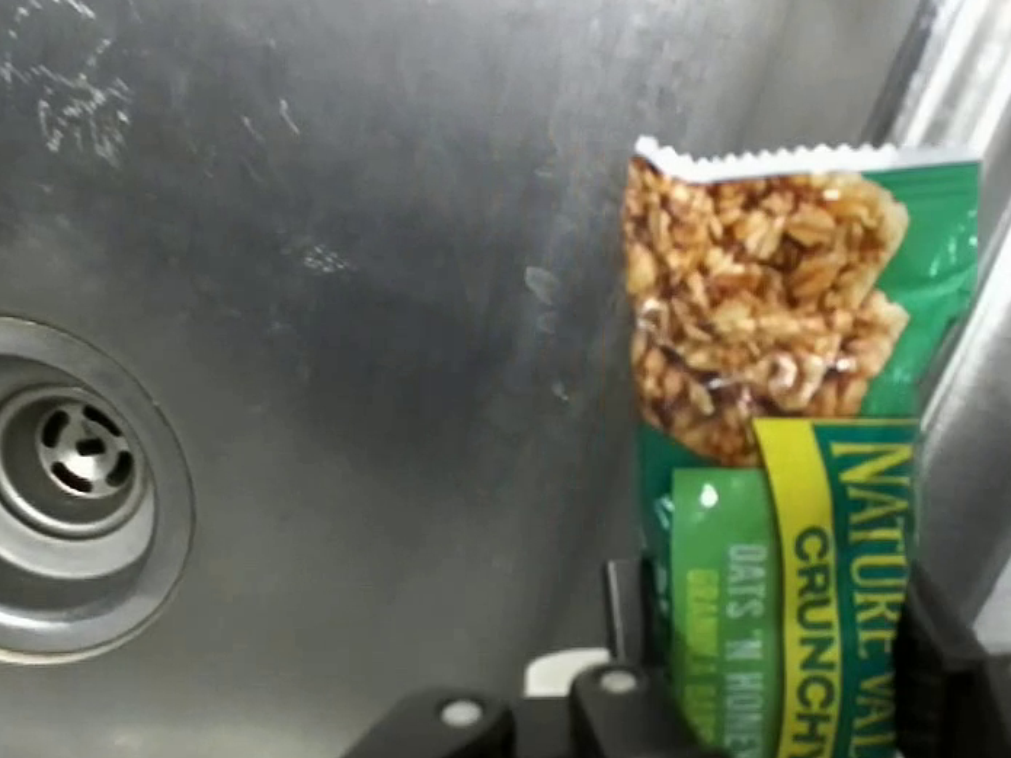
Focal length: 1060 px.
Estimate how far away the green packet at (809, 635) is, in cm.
14.5
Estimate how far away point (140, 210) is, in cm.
30.1
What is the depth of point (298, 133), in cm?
29.1
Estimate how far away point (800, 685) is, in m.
0.145
